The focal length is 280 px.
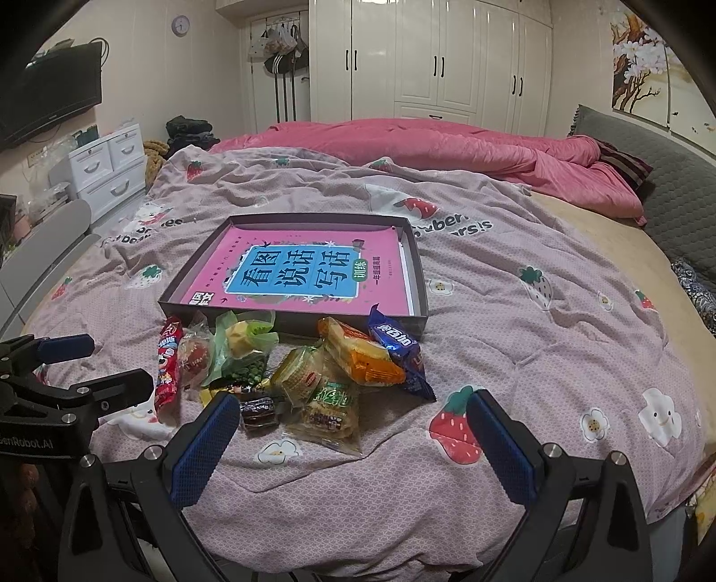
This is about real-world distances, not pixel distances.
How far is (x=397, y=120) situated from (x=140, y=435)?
60.79 inches

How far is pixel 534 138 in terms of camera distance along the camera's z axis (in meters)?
1.026

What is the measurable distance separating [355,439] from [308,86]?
11.300 feet

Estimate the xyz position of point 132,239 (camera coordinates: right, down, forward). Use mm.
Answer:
(-433, -145, 392)

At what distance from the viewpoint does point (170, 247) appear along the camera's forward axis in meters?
0.379

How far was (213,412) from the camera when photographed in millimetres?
88

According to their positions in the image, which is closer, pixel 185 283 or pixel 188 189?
pixel 185 283

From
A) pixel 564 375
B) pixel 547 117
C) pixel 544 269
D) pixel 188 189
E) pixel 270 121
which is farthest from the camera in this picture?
pixel 270 121

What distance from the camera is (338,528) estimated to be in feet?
0.479

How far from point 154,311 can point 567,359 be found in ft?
1.619

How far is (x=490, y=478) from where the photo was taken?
0.159 m

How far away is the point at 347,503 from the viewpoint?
156mm

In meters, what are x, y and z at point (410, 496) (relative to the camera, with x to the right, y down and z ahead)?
(0.038, 0.126, 0.156)

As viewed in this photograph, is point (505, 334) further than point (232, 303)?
No

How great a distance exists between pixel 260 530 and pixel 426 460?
0.432ft

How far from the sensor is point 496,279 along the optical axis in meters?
0.337

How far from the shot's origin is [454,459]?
16.9cm
